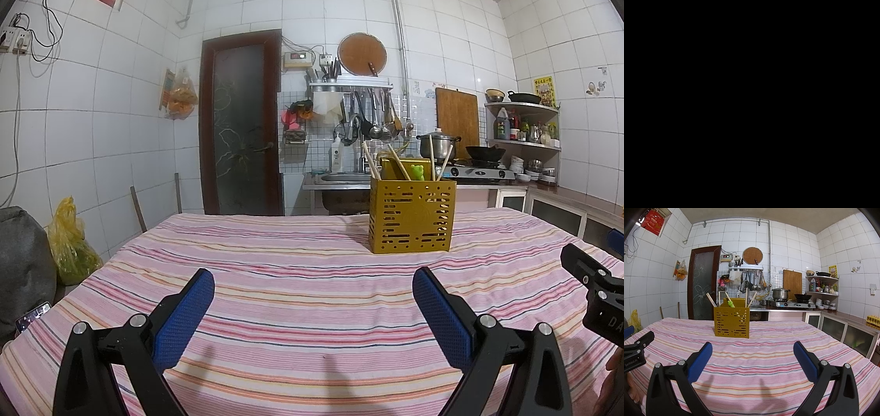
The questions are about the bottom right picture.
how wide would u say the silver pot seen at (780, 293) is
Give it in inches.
Approx. 9.2 inches.
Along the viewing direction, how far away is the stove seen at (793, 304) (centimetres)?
Approx. 131.9 centimetres.
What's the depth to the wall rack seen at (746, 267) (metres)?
Approx. 1.578 metres.
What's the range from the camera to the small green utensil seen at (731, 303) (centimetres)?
Approx. 39.0 centimetres.
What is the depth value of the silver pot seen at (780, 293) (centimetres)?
Approx. 137.5 centimetres.
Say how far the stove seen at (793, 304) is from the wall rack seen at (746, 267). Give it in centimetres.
Approx. 99.0 centimetres.
